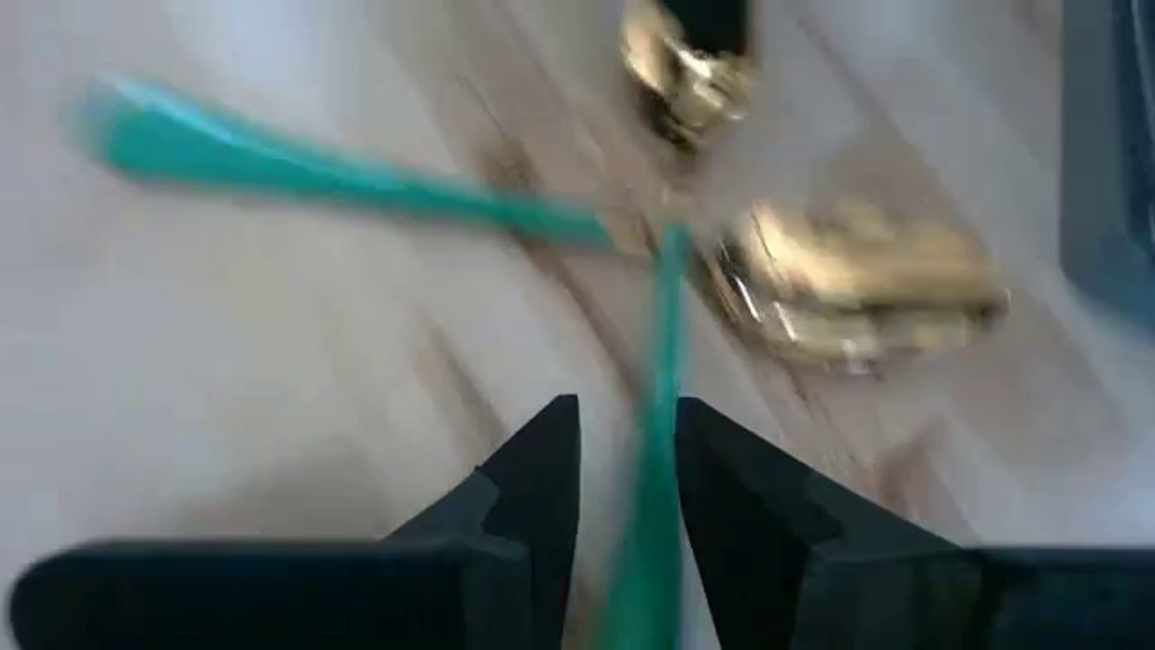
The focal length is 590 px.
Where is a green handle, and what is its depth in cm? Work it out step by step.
Pixel: (157, 134)
Opposite edges: (83, 119), (597, 216)
Apparent size = sqrt((597 - 83)^2 + (216 - 119)^2) = 523 px
Real size: about 11.8 cm
Distance = focal length * real size / apparent size = 590 * 11.8 / 523 = 13.3 cm
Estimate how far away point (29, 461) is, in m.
0.10
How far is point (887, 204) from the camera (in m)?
0.18
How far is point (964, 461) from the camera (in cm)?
14.6
